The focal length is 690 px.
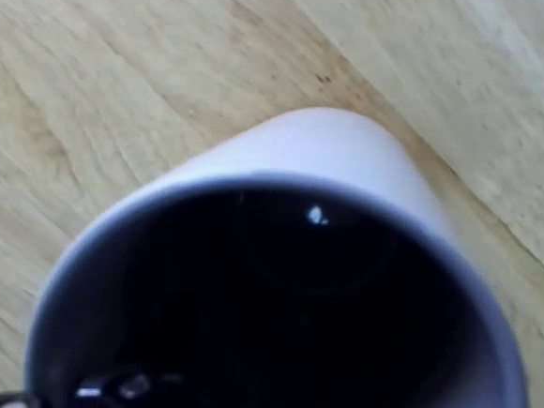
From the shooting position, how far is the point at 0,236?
245 millimetres

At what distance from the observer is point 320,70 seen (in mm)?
230

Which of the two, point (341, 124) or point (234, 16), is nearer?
point (341, 124)

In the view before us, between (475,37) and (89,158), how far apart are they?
135mm

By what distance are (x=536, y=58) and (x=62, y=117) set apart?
158 mm

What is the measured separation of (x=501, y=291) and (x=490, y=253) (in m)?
0.015

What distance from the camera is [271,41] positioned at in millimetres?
228

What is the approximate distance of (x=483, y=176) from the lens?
0.237 m

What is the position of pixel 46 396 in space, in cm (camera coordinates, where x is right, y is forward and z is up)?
(-4.2, 12.5, -3.6)

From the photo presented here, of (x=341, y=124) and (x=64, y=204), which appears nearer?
(x=341, y=124)

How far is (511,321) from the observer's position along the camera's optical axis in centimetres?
24.9

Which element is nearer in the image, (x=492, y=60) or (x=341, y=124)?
(x=341, y=124)

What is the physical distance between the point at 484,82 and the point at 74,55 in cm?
13.6

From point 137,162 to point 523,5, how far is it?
13.6 centimetres

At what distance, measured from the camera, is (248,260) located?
0.245 meters

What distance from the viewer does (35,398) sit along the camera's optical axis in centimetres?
10.7

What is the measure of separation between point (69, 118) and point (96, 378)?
0.453ft

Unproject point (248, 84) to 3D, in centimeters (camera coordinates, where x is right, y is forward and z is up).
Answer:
(-0.8, 23.1, 3.9)

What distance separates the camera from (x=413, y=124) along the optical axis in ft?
0.765

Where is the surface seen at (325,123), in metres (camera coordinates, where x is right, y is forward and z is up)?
(0.015, 0.196, 0.023)

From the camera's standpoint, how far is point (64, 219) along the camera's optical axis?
0.243 metres
